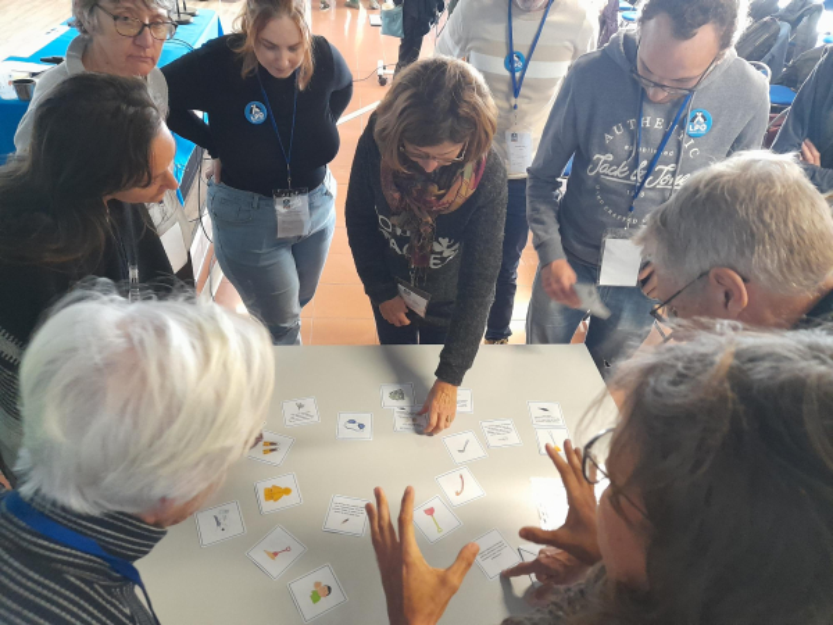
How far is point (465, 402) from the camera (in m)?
1.562
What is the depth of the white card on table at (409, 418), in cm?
150.1
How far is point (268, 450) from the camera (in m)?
1.391
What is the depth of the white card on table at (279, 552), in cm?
116.5
